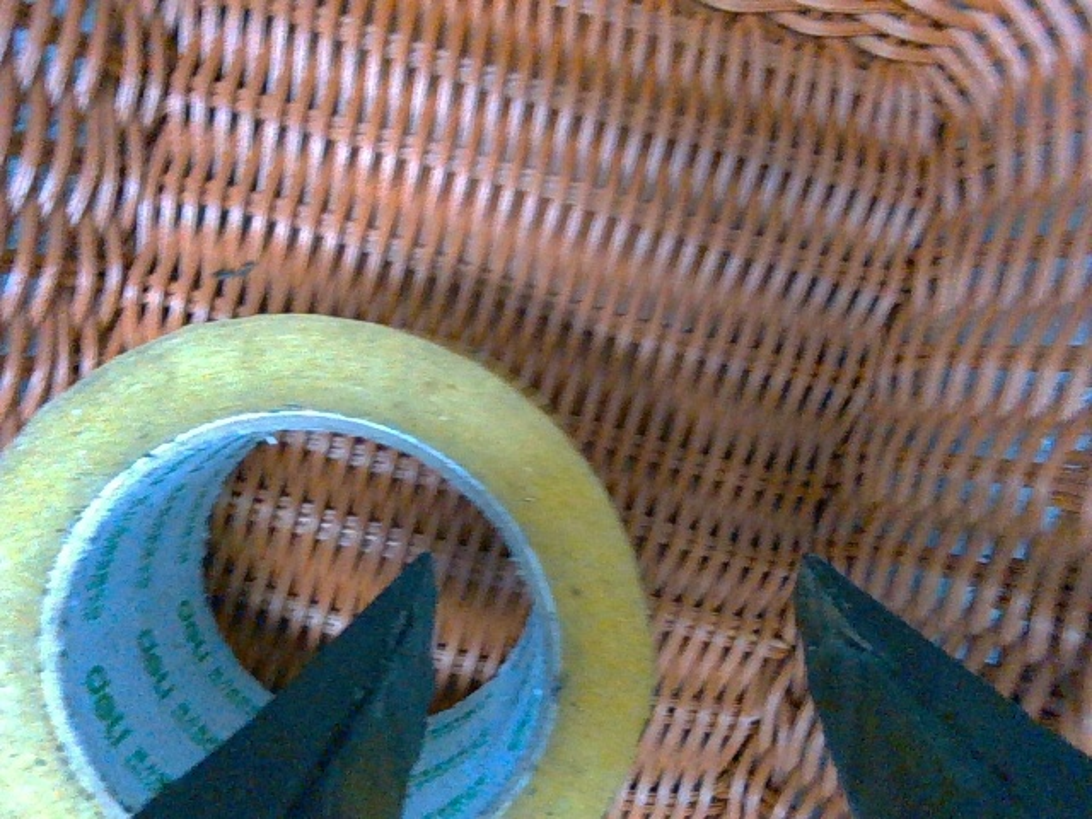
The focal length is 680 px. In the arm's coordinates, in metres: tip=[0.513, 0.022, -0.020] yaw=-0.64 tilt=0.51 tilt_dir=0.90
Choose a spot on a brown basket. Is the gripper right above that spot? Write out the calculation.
Brown basket: at (772, 239)
Going straight down, the gripper lands at: (599, 569)
Gap right in the image ≈ 0.042 m
Gap up in the image ≈ 0.062 m
Image right, in the arm's axes = (cos(yaw), sin(yaw)) = (cos(-0.64), sin(-0.64)) = (0.802, -0.597)
Image up, in the arm's axes = (-sin(yaw), cos(yaw)) = (0.597, 0.802)
Move = gap right · image right + gap up · image up = 0.042 · (0.802, -0.597) + 0.062 · (0.597, 0.802) = (0.071, 0.025) m
Goal = tip + move = (0.513, 0.022) + (0.071, 0.025) = (0.584, 0.047) m
Length of the move = √(0.071² + 0.025²) = 0.075 m
Lined up (within 0.02 m)? 0.075 ≥ 0.02, so no
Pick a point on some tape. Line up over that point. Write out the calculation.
Tape: at (123, 683)
Going straight down, the gripper lands at: (599, 569)
Gap right in the image ≈ -0.079 m
Gap up in the image ≈ -0.024 m
Image right, in the arm's axes = (cos(yaw), sin(yaw)) = (cos(-0.64), sin(-0.64)) = (0.802, -0.597)
Image up, in the arm's axes = (-sin(yaw), cos(yaw)) = (0.597, 0.802)
Move = gap right · image right + gap up · image up = -0.079 · (0.802, -0.597) + (-0.024) · (0.597, 0.802) = (-0.078, 0.028) m
Goal = tip + move = (0.513, 0.022) + (-0.078, 0.028) = (0.435, 0.050) m
Length of the move = √((-0.078)² + 0.028²) = 0.083 m
Lined up to begin with (within 0.02 m)? 0.083 ≥ 0.02, so no
